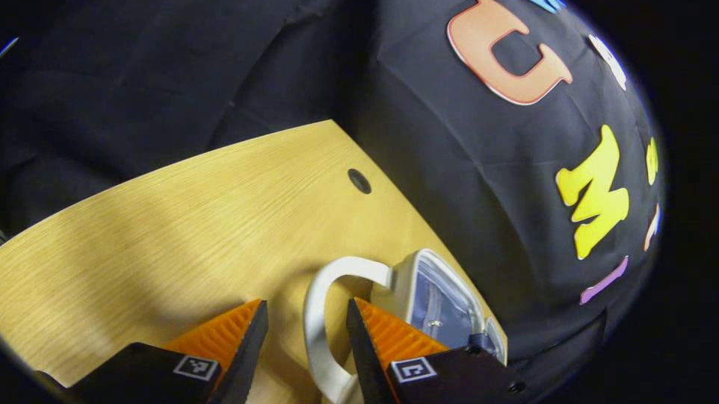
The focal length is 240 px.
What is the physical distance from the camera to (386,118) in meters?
0.461

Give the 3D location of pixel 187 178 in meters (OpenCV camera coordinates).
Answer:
(-0.126, -0.021, 0.141)

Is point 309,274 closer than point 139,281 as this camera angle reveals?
No

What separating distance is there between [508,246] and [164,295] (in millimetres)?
666

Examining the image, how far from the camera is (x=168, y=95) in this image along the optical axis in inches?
11.07

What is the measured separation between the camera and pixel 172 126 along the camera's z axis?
1.124 ft

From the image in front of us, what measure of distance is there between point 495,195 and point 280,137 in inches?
18.25

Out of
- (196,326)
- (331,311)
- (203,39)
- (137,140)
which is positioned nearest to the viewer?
(196,326)

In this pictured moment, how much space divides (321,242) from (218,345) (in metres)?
0.157

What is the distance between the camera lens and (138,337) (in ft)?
0.195

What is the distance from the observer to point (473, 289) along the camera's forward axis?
1.837 ft

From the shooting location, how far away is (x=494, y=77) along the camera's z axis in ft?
1.208

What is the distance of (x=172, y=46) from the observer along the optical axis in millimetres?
205

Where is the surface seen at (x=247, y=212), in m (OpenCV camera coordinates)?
(-0.088, 0.010, 0.173)

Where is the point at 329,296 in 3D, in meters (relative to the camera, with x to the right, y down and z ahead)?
(-0.023, 0.093, 0.189)

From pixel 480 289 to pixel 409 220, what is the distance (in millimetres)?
397

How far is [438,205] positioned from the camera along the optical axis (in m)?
0.525

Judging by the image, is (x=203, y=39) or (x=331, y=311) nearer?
(x=331, y=311)

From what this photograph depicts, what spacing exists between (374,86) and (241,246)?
1.406ft

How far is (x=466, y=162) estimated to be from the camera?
46.7 centimetres

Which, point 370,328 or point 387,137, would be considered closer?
point 370,328

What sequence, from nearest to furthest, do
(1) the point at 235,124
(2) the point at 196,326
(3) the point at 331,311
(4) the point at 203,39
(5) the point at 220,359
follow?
1. (5) the point at 220,359
2. (2) the point at 196,326
3. (3) the point at 331,311
4. (4) the point at 203,39
5. (1) the point at 235,124

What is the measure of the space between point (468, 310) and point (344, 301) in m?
0.202
